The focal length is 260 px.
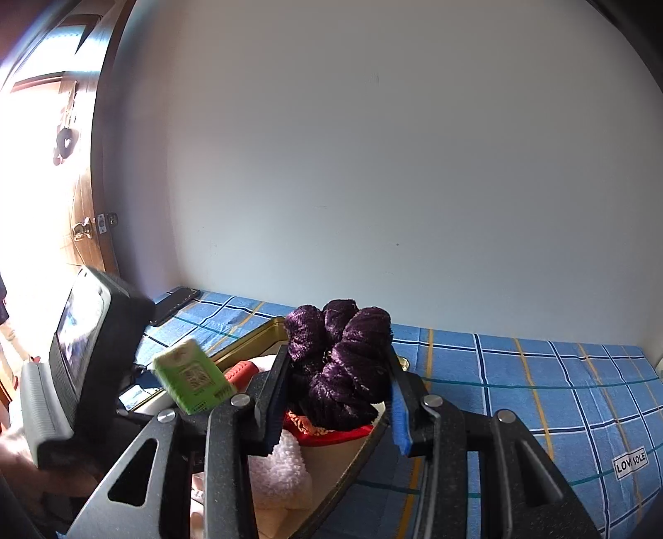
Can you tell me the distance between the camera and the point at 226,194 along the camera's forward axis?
1.514 ft

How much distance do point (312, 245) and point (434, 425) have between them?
0.402 metres

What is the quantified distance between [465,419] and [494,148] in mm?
377

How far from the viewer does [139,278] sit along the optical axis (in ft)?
2.302

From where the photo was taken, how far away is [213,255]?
530 millimetres

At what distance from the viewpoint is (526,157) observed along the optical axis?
0.265 metres

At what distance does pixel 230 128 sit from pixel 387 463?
58.7cm

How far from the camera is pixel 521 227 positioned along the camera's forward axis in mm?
310

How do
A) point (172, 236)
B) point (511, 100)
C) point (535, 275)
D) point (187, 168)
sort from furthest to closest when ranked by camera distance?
point (172, 236), point (187, 168), point (535, 275), point (511, 100)

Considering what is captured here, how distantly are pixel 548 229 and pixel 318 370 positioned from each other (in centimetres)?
41.3

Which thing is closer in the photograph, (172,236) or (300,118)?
(300,118)

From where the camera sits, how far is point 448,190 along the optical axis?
1.094 feet

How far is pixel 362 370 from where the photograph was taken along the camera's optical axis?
0.091 m

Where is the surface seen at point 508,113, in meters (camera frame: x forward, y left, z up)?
(0.247, -0.258, 0.255)

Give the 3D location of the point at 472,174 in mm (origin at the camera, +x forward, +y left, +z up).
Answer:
(311, -201, 163)

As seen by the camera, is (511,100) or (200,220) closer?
(511,100)

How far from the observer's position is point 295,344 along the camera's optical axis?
107 mm
